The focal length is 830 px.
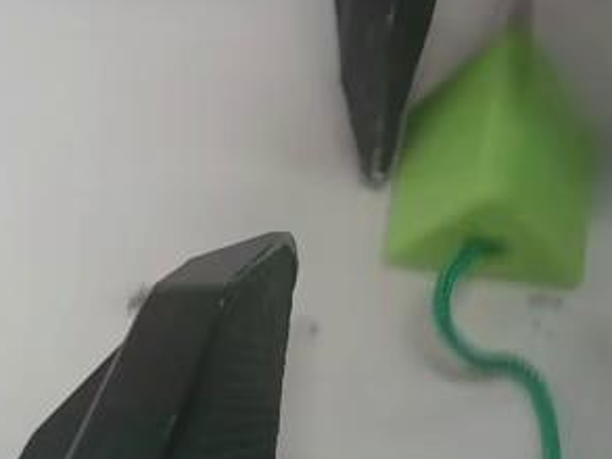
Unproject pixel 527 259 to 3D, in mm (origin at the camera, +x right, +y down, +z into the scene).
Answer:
(34, 5, 123)

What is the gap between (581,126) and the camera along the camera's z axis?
0.138m

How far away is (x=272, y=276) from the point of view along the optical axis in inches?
3.51

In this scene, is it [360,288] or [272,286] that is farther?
[360,288]

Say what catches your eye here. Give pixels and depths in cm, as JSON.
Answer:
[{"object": "light green block", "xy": [489, 163], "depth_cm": 11.9}]

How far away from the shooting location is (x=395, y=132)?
13.3cm

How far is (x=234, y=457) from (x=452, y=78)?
86mm

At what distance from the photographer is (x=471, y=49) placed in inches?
5.78

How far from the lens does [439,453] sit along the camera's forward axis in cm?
11.6

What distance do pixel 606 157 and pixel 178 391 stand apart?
96 mm

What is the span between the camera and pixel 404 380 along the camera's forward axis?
0.122 metres

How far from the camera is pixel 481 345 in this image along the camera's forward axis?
0.123 meters

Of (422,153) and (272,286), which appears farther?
(422,153)

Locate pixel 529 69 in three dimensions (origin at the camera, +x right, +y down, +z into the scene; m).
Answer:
(0.037, -0.027, 0.133)

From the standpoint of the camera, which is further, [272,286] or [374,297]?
[374,297]

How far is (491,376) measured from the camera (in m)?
0.121

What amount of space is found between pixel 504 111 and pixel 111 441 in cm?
8.1
